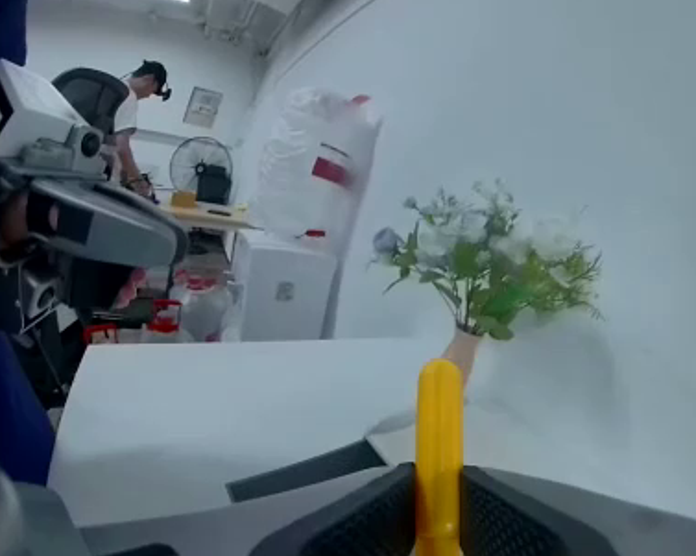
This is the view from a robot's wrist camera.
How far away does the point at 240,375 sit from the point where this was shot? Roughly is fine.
38 cm.

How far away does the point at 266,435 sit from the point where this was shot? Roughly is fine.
28 cm.

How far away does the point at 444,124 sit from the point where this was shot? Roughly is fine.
65 cm.

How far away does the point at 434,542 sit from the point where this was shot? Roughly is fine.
7 cm.

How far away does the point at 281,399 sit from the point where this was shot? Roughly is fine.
35 cm.

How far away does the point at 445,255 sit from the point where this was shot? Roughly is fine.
32 cm.

